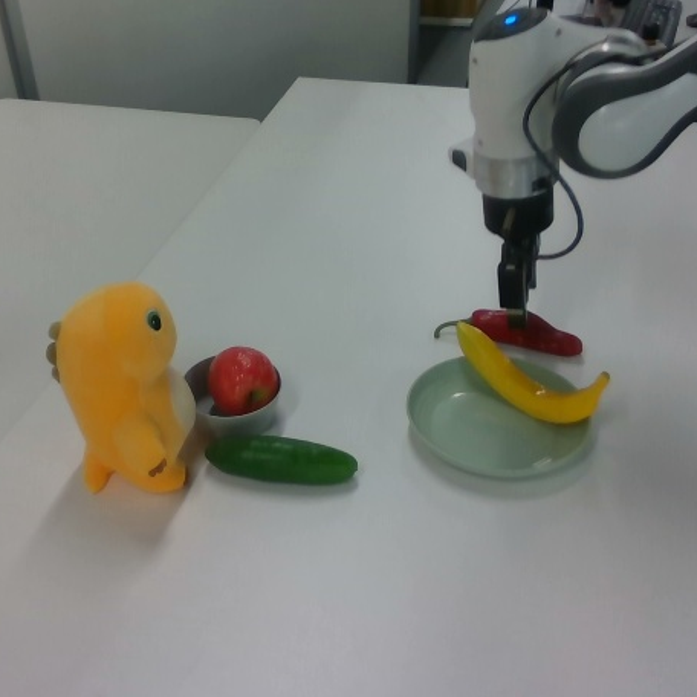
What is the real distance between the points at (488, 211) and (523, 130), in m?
0.113
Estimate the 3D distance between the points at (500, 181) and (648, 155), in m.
0.166
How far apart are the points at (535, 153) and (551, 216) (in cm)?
9.4
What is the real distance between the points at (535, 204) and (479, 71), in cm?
16.2
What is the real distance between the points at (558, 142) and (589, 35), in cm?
11.9
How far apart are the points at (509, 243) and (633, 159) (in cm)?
20.3
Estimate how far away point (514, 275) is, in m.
1.014
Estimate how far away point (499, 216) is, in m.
1.014
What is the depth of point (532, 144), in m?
0.947
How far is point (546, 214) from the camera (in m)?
1.010
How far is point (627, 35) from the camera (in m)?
0.908
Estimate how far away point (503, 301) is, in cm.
104.1
